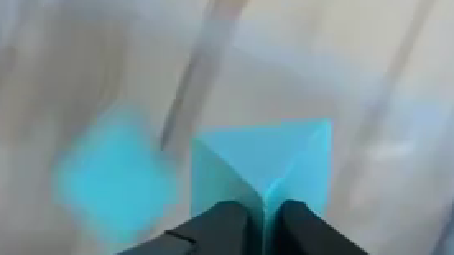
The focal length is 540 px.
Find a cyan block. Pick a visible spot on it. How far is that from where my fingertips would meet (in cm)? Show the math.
Where the fingertips would meet: pixel (257, 230), depth ≈ 11.0 cm
Cyan block: pixel (115, 178), depth ≈ 21.3 cm
Forward = object depth − fingertip depth = 21.3 − 11.0 = 10.3 cm
Right of the fingertips ≈ -4.7 cm
Down from the fingertips ≈ -0.3 cm
Total distance = √(forward² + right² + down²) = √(10.3² + (-4.7)² + (-0.3)²) = 11.3 cm
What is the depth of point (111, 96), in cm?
20.4
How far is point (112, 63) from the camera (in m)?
0.201
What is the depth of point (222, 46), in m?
0.210
